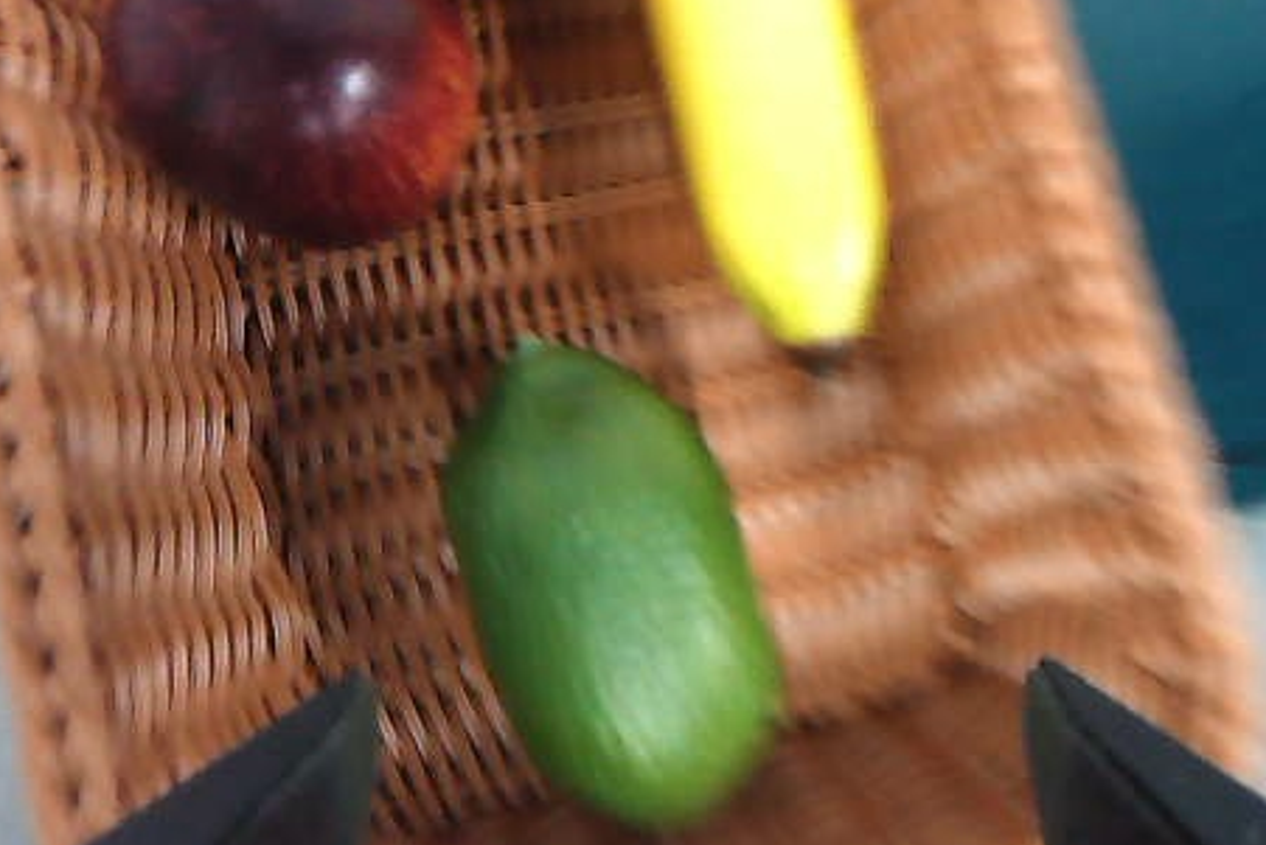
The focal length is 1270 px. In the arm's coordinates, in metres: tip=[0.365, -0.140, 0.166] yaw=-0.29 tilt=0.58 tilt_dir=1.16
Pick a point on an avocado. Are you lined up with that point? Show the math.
Avocado: at (613, 582)
Where the gripper would land: (674, 693)
Error right in the image ≈ -0.011 m
Error up in the image ≈ 0.018 m
Image right, in the arm's axes = (cos(yaw), sin(yaw)) = (cos(-0.29), sin(-0.29)) = (0.958, -0.286)
Image up, in the arm's axes = (-sin(yaw), cos(yaw)) = (0.286, 0.958)
Move = error right × image right + error up × image up = -0.011 × (0.958, -0.286) + 0.018 × (0.286, 0.958) = (-0.005, 0.020) m
Goal = tip + move = (0.365, -0.140) + (-0.005, 0.020) = (0.360, -0.120) m
Distance to move = √((-0.005)² + 0.020²) = 0.021 m
Lined up (within 0.02 m)? 0.021 ≥ 0.02, so no
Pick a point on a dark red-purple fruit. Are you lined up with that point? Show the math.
Dark red-purple fruit: at (290, 65)
Where the gripper would land: (674, 693)
Error right in the image ≈ -0.064 m
Error up in the image ≈ 0.103 m
Image right, in the arm's axes = (cos(yaw), sin(yaw)) = (cos(-0.29), sin(-0.29)) = (0.958, -0.286)
Image up, in the arm's axes = (-sin(yaw), cos(yaw)) = (0.286, 0.958)
Move = error right × image right + error up × image up = -0.064 × (0.958, -0.286) + 0.103 × (0.286, 0.958) = (-0.032, 0.117) m
Goal = tip + move = (0.365, -0.140) + (-0.032, 0.117) = (0.333, -0.023) m
Distance to move = √((-0.032)² + 0.117²) = 0.121 m
Lined up (within 0.02 m)? 0.121 ≥ 0.02, so no
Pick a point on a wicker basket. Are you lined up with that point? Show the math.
Wicker basket: at (9, 422)
Where the gripper would land: (674, 693)
Error right in the image ≈ -0.106 m
Error up in the image ≈ 0.044 m
Image right, in the arm's axes = (cos(yaw), sin(yaw)) = (cos(-0.29), sin(-0.29)) = (0.958, -0.286)
Image up, in the arm's axes = (-sin(yaw), cos(yaw)) = (0.286, 0.958)
Move = error right × image right + error up × image up = -0.106 × (0.958, -0.286) + 0.044 × (0.286, 0.958) = (-0.089, 0.072) m
Goal = tip + move = (0.365, -0.140) + (-0.089, 0.072) = (0.276, -0.068) m
Distance to move = √((-0.089)² + 0.072²) = 0.114 m
Lined up (within 0.02 m)? 0.114 ≥ 0.02, so no
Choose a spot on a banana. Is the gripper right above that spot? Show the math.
Banana: at (750, 35)
Where the gripper would land: (674, 693)
Error right in the image ≈ 0.016 m
Error up in the image ≈ 0.123 m
Image right, in the arm's axes = (cos(yaw), sin(yaw)) = (cos(-0.29), sin(-0.29)) = (0.958, -0.286)
Image up, in the arm's axes = (-sin(yaw), cos(yaw)) = (0.286, 0.958)
Move = error right × image right + error up × image up = 0.016 × (0.958, -0.286) + 0.123 × (0.286, 0.958) = (0.051, 0.113) m
Goal = tip + move = (0.365, -0.140) + (0.051, 0.113) = (0.416, -0.027) m
Distance to move = √(0.051² + 0.113²) = 0.124 m
Lined up (within 0.02 m)? 0.124 ≥ 0.02, so no
